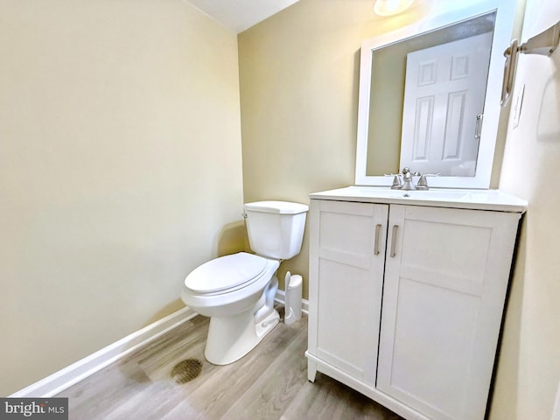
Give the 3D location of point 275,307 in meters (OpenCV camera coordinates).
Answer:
(-0.04, 0.76, 1.80)

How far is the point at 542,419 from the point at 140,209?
1631 mm

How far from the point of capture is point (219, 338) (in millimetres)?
1289

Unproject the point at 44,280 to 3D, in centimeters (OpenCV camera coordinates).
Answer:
(-107, 32, 104)

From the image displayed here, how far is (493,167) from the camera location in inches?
39.8

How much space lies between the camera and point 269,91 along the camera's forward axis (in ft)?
5.42

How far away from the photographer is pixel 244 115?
5.97ft

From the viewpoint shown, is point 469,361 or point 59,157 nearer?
point 469,361

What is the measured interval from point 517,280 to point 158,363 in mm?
1625

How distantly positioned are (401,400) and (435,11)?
5.50ft

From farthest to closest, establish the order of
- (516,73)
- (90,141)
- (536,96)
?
(90,141)
(516,73)
(536,96)

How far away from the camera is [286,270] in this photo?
5.94 ft

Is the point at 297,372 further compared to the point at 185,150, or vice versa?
the point at 185,150

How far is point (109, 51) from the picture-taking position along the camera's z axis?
115 centimetres

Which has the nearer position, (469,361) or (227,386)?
(469,361)

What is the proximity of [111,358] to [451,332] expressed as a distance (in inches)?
65.0

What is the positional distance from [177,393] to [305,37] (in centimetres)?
209

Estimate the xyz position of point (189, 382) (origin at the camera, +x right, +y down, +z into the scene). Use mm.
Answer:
(-456, 871, 1162)

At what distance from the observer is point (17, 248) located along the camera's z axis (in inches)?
38.2

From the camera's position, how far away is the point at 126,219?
4.21ft

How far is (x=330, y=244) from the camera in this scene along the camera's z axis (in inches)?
39.5

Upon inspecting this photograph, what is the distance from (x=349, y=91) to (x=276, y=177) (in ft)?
2.36

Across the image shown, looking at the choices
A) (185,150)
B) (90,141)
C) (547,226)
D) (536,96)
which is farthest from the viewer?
(185,150)
